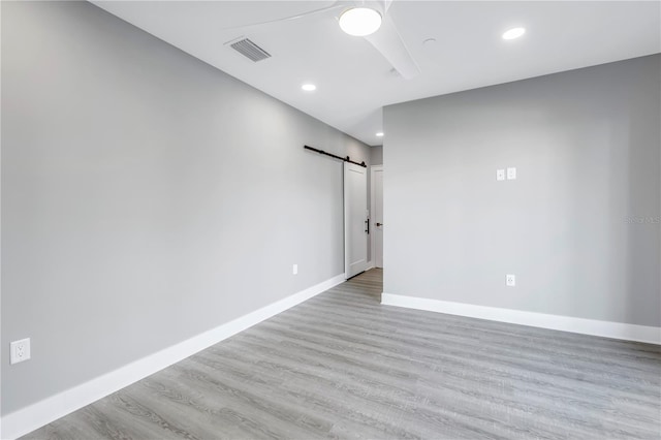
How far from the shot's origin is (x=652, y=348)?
8.68 feet

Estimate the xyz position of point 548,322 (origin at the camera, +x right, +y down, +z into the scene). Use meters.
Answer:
(2.29, 1.08, 3.15)

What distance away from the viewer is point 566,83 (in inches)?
120

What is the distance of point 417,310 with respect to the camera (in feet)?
12.4

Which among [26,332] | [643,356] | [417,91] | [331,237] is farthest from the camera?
[331,237]

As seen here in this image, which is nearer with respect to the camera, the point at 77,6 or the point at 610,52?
the point at 77,6

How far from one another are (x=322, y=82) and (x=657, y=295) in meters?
3.79

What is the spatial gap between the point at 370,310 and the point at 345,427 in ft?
6.82

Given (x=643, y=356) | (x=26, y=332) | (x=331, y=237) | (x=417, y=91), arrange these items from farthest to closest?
(x=331, y=237) → (x=417, y=91) → (x=643, y=356) → (x=26, y=332)

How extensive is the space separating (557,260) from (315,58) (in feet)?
10.4

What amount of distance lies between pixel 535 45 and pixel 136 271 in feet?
12.2

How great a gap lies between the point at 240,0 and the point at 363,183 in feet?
13.8

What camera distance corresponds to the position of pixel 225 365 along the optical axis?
2447mm

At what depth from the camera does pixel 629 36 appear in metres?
2.43

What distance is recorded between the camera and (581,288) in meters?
3.02

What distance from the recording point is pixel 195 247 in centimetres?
270

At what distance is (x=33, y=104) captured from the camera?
1744mm

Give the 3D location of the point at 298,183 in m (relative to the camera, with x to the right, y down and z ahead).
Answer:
(-0.43, -0.50, 4.12)

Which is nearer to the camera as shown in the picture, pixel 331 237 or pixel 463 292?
pixel 463 292

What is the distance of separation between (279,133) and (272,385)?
9.13 feet

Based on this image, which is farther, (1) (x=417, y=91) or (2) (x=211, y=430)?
(1) (x=417, y=91)

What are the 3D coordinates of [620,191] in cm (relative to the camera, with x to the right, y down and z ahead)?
(276, -27, 286)

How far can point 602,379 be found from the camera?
2178 millimetres
